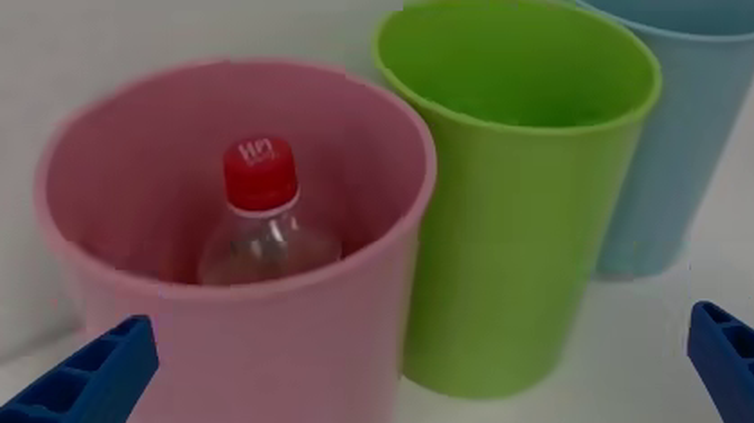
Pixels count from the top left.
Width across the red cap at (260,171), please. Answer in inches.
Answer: about 1.3 in
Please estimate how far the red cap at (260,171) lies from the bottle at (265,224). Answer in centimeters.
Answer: about 2.9 cm
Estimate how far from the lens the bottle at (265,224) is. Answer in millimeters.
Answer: about 346 mm
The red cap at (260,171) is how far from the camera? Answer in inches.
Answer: about 13.2 in
